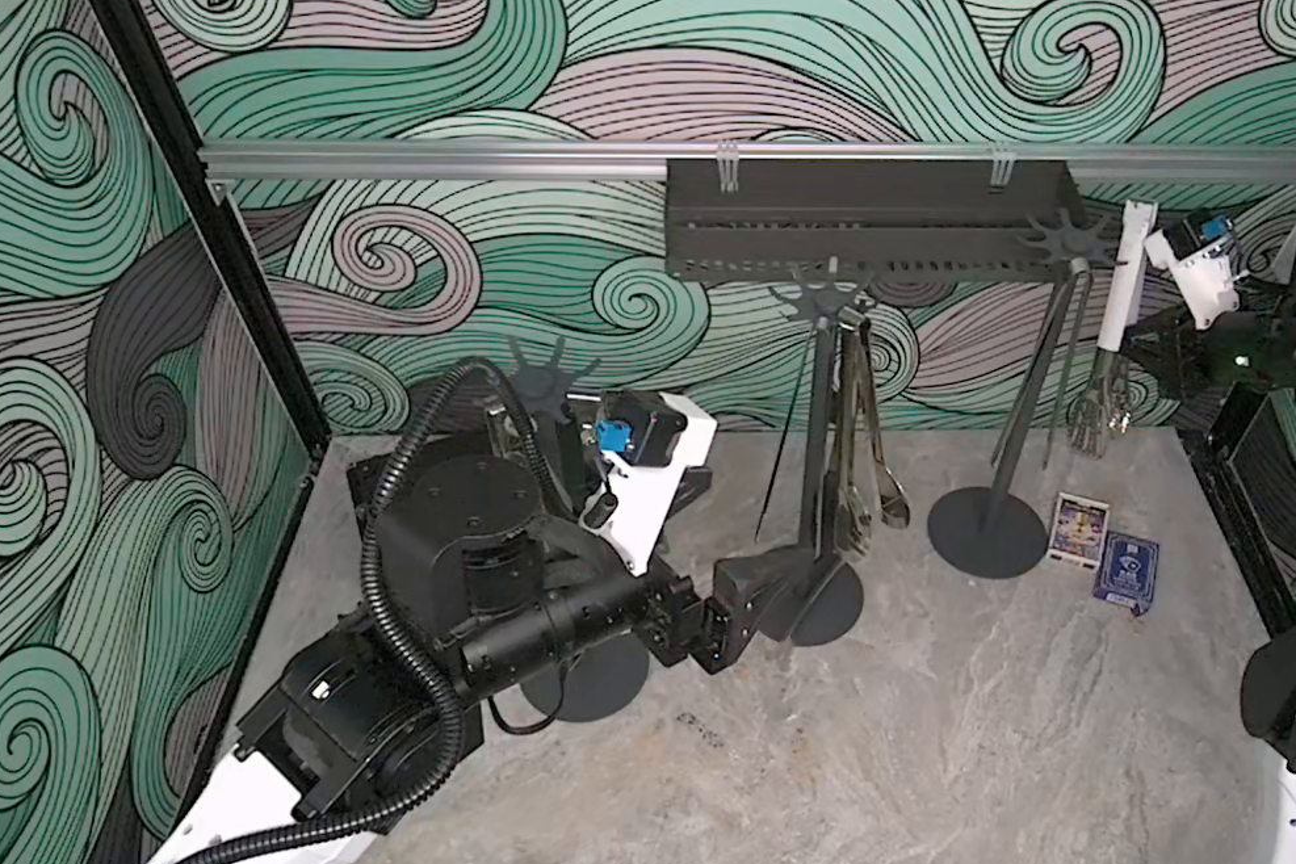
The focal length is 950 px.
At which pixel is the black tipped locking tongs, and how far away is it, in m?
(854, 339), 0.752 m
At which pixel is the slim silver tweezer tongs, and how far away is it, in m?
(1107, 393), 0.877 m
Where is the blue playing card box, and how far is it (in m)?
(1127, 571), 1.077 m
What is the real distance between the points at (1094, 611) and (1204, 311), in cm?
39.0
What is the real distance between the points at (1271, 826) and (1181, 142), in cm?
68.5
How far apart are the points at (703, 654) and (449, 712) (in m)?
0.15
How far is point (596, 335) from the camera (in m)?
1.17
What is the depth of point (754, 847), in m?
0.90
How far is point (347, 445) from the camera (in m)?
1.23
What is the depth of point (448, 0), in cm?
87.7
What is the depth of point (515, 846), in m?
0.89
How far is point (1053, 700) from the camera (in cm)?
100.2
